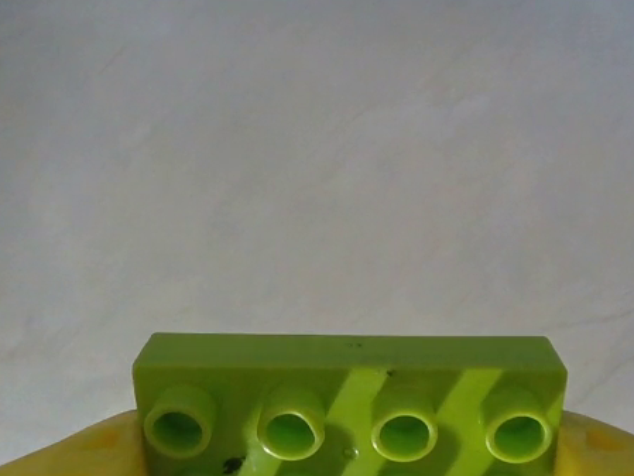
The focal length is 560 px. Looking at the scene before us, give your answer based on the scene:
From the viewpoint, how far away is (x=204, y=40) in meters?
0.152

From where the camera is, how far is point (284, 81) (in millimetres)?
158

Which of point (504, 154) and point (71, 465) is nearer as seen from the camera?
point (71, 465)

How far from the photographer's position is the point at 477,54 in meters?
0.165

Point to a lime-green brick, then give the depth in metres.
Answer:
[348,442], 0.082 metres

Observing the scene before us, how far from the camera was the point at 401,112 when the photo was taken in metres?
0.165

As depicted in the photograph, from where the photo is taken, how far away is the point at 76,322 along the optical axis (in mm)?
161

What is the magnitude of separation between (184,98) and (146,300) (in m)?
0.059

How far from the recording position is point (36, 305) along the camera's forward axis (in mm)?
159

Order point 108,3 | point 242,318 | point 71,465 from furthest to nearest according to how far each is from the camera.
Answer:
point 242,318, point 108,3, point 71,465

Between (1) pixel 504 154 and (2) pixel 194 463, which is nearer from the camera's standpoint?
(2) pixel 194 463

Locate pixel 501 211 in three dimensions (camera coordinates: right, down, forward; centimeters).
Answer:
(6.0, -0.9, 17.7)

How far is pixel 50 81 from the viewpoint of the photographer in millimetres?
148

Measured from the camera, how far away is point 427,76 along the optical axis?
0.538ft

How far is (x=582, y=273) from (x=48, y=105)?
0.568 feet

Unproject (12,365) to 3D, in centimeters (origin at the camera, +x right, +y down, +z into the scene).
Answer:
(-8.6, 3.6, 16.1)

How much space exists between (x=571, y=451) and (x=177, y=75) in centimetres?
13.0

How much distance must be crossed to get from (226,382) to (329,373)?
0.049ft
